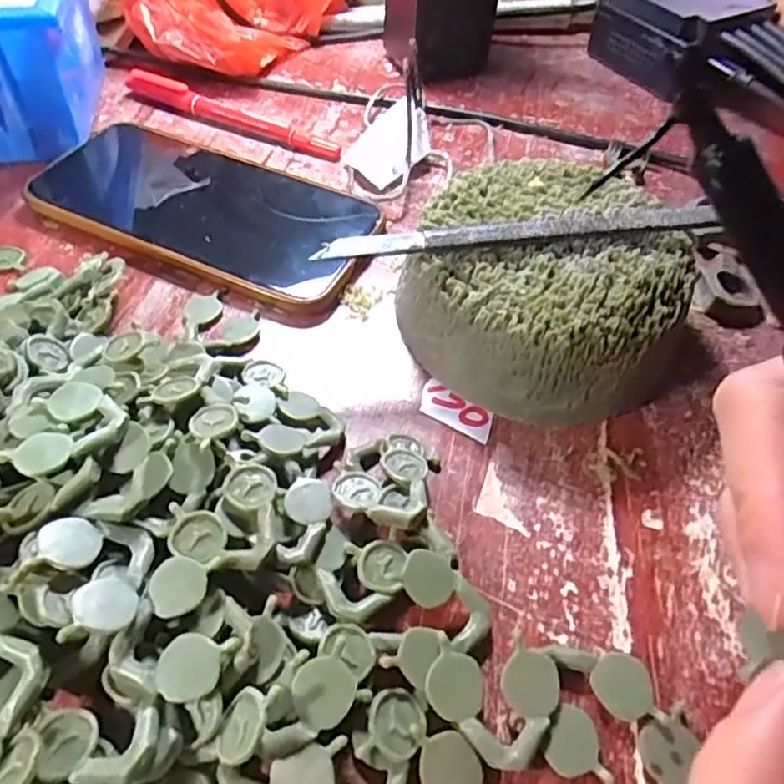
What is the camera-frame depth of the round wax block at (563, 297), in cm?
25.0
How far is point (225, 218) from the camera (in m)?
0.303
